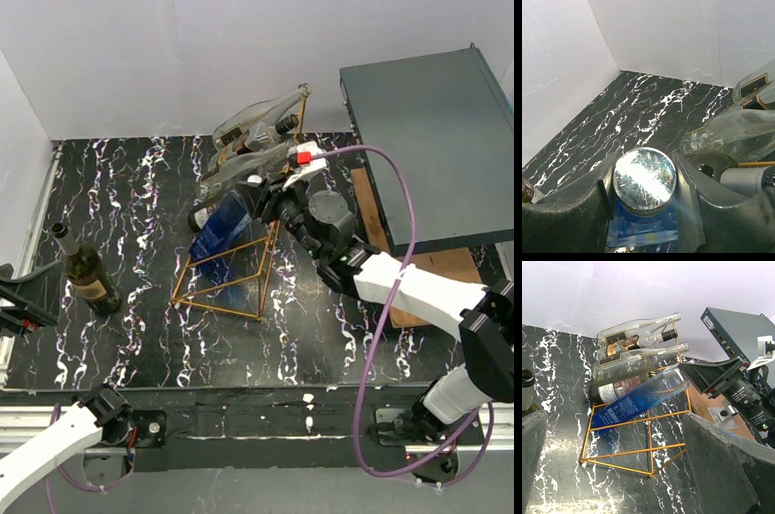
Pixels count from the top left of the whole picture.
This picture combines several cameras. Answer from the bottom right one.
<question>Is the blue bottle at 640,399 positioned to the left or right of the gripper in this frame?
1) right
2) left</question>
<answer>1) right</answer>
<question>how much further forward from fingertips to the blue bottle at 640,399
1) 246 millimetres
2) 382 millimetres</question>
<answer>1) 246 millimetres</answer>
